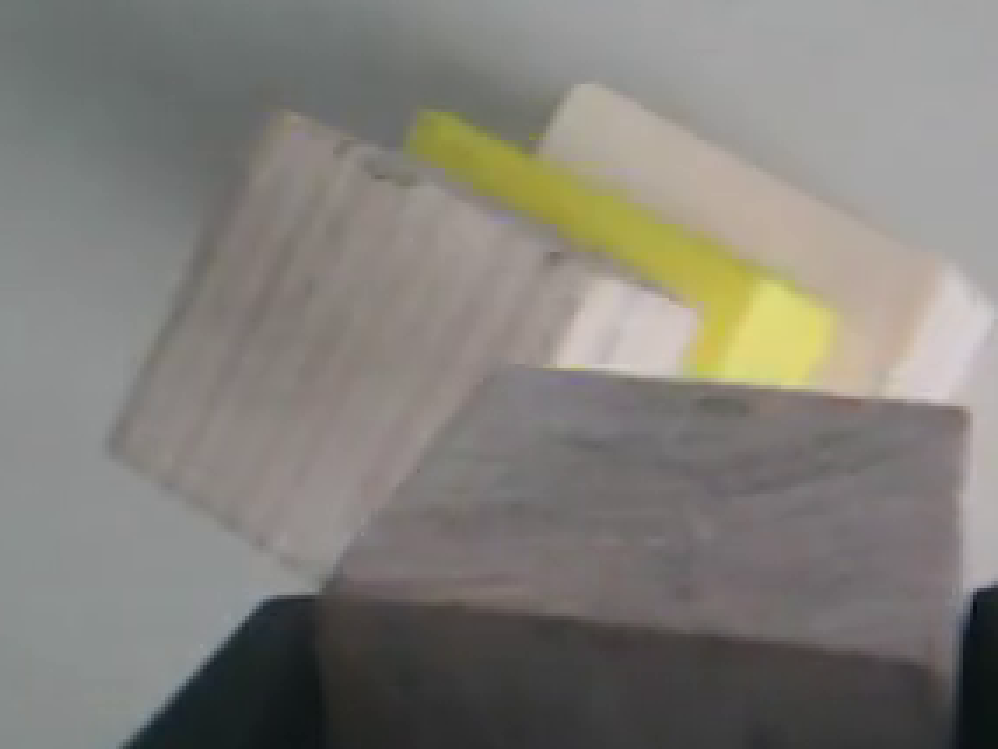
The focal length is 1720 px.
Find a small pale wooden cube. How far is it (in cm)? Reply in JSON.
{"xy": [355, 292], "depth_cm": 20.3}
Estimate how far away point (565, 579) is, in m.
0.10
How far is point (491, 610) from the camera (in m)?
0.10
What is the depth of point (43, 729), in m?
0.43
